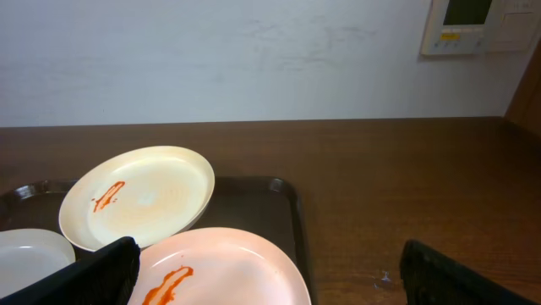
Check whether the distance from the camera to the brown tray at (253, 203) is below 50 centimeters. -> Yes.
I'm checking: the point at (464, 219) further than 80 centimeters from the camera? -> No.
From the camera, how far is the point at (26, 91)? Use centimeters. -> About 58.8 centimeters.
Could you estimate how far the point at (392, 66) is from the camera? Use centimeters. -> About 57.6 centimeters.
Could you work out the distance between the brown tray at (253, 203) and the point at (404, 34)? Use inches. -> About 18.0 inches.
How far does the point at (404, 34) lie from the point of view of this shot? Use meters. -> About 0.545 meters.
